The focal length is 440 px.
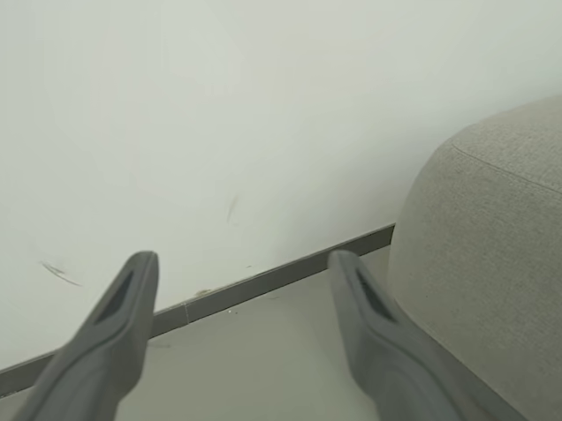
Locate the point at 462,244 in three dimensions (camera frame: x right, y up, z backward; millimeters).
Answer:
(188, -37, -465)

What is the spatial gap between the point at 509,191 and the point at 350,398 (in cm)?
35.1

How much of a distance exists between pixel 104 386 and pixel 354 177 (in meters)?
0.726

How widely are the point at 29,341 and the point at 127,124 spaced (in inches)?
13.90

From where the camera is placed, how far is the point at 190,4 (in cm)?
50.6

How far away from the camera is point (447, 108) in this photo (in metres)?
0.799

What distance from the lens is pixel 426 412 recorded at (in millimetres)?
66

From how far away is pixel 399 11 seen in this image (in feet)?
2.141

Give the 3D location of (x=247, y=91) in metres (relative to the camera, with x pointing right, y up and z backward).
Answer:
(-0.047, 0.164, -0.595)

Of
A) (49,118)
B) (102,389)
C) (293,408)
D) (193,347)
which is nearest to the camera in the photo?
(102,389)

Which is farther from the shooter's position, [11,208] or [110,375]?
[11,208]

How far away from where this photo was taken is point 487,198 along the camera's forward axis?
0.437 m

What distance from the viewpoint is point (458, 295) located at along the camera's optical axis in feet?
1.584

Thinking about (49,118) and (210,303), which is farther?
(210,303)

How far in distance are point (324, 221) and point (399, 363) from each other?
71.8cm

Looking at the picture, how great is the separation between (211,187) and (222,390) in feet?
0.964

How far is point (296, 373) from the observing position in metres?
0.638

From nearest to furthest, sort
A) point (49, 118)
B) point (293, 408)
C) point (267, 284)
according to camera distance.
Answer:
point (49, 118) → point (293, 408) → point (267, 284)

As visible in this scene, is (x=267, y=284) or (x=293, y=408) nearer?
(x=293, y=408)

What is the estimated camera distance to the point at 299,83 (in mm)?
628

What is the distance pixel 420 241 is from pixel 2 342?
0.581 meters

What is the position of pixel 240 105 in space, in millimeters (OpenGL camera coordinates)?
(-57, 145, -599)

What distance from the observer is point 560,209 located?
381 millimetres
